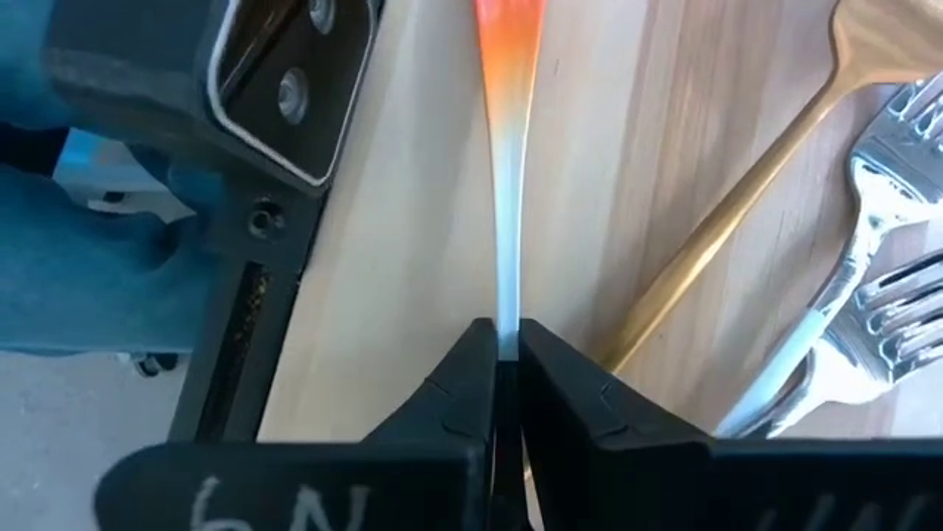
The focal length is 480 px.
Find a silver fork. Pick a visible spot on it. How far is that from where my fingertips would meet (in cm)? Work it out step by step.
Where the fingertips would meet: pixel (516, 343), depth ~ 10.9 cm
Silver fork: pixel (878, 344), depth ~ 10.7 cm
Forward = object depth - fingertip depth = 10.7 - 10.9 = -0.2 cm
Right of the fingertips ~ 8.2 cm
Down from the fingertips ~ 0.0 cm
Straight-line distance = sqrt(forward**2 + right**2 + down**2) = sqrt((-0.2)**2 + 8.2**2 + 0.0**2) = 8.2 cm
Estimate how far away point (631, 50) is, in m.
0.115
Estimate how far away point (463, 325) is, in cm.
10.9
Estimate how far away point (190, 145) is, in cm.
7.1
